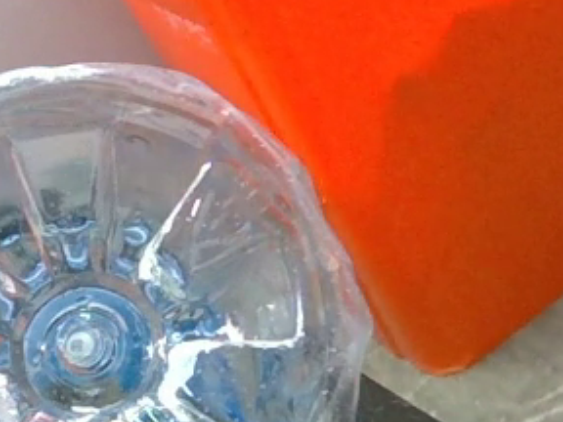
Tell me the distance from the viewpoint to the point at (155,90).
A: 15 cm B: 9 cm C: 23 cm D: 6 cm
B
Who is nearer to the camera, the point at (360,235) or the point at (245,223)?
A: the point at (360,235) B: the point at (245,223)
B
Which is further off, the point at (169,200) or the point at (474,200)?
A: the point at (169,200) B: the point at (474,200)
B
